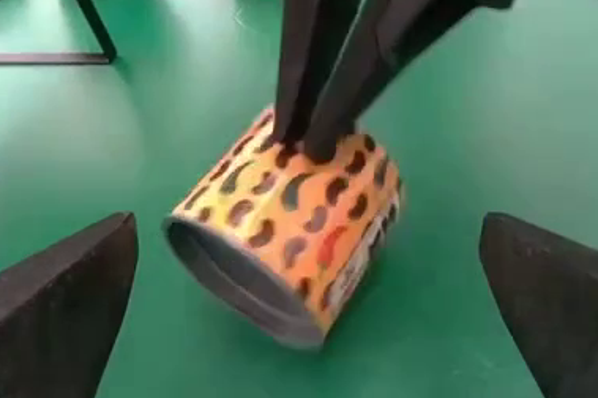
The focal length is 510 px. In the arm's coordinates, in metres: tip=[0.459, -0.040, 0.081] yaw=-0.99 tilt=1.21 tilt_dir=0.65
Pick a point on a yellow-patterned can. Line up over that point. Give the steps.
Yellow-patterned can: at (280, 225)
Spot straight below the gripper: (343, 392)
Offset right in the picture ≈ -0.011 m
Offset up in the picture ≈ 0.024 m
Picture right, in the arm's axes = (cos(yaw), sin(yaw)) = (cos(-0.99), sin(-0.99)) = (0.549, -0.836)
Picture up, in the arm's axes = (-sin(yaw), cos(yaw)) = (0.836, 0.549)
Move = offset right * picture right + offset up * picture up = -0.011 * (0.549, -0.836) + 0.024 * (0.836, 0.549) = (0.014, 0.022) m
New position = tip + move = (0.459, -0.040) + (0.014, 0.022) = (0.473, -0.018) m
Length of the move = sqrt(0.014^2 + 0.022^2) = 0.026 m
Lined up to begin with (within 0.02 m)? 0.026 >= 0.02, so no
